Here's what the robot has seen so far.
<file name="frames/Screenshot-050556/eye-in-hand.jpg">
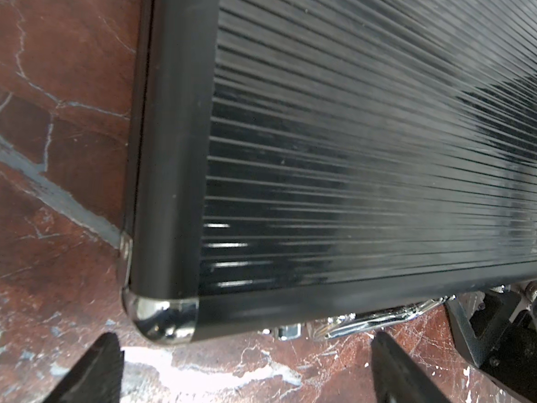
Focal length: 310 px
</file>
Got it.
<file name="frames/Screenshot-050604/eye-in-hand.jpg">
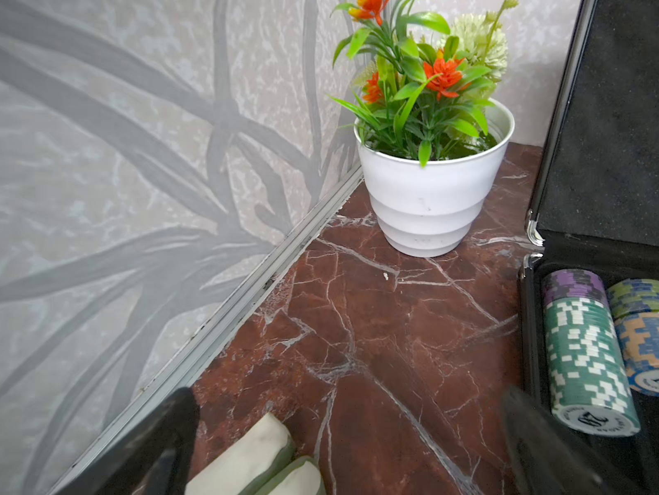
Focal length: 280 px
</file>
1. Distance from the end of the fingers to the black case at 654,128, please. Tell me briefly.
Close to 26.1 cm.
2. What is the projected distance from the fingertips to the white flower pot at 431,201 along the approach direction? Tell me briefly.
Estimated 14.3 cm.
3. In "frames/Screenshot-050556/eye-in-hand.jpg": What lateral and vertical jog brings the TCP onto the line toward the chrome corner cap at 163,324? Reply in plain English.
Needs 2.5 cm left and 2.3 cm up to point at the chrome corner cap at 163,324.
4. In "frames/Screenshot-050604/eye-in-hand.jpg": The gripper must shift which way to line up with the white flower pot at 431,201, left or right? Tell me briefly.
Right for the white flower pot at 431,201.
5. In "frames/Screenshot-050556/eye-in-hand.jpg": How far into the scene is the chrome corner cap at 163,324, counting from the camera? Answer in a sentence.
Its depth is about 7.6 cm.
